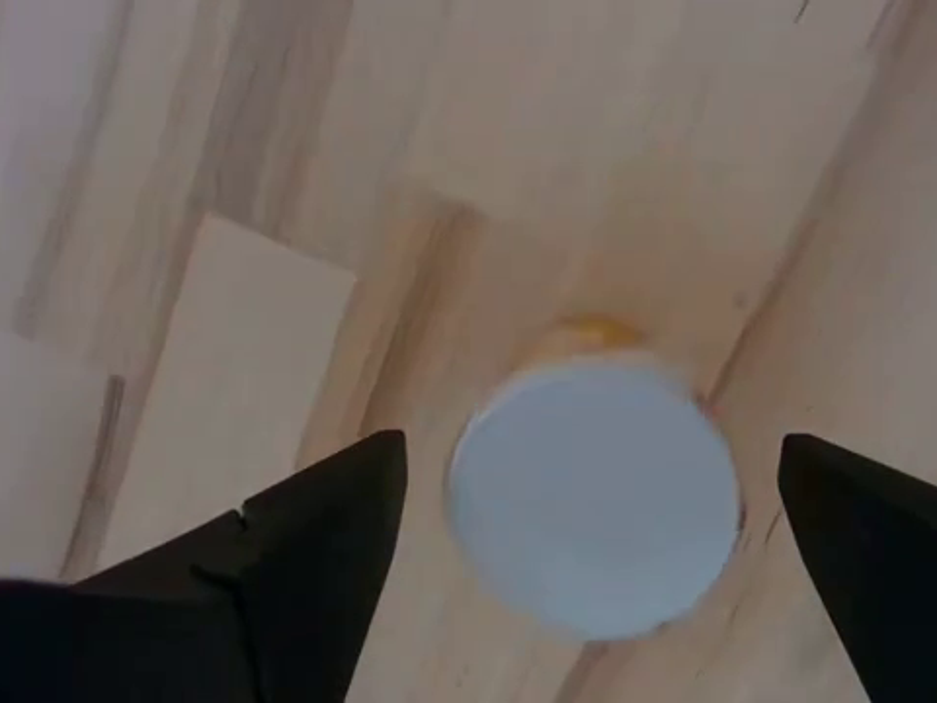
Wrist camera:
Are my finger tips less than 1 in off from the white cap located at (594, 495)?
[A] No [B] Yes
[B] Yes
